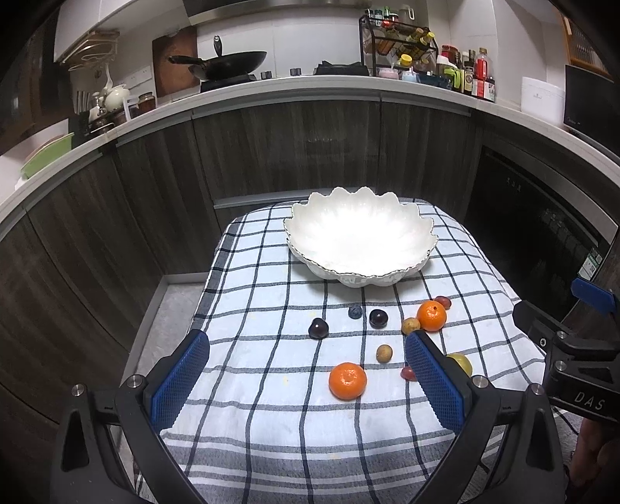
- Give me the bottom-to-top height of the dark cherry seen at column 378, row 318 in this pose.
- Its top is 18 mm up.
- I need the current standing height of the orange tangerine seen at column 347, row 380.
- It stands 31 mm high.
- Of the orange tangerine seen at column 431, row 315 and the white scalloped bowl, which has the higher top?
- It's the white scalloped bowl.
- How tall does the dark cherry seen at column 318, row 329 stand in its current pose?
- It stands 17 mm high.
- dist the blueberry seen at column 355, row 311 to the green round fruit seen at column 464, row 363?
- Close to 175 mm.
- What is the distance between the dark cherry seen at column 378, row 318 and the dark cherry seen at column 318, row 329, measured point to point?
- 86 mm or so.
